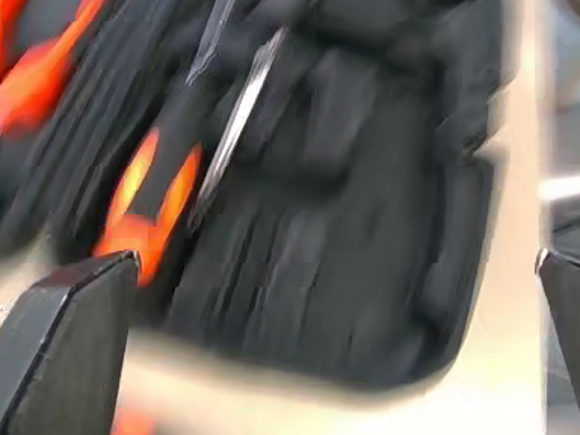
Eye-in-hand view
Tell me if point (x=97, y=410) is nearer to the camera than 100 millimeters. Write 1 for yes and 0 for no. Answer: 1
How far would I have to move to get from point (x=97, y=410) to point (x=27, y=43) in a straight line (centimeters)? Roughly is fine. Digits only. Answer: 20
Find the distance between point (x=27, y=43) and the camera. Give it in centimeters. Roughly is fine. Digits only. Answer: 24
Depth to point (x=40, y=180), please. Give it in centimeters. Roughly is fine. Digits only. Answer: 20
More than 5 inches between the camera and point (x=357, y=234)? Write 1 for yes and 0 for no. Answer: 1
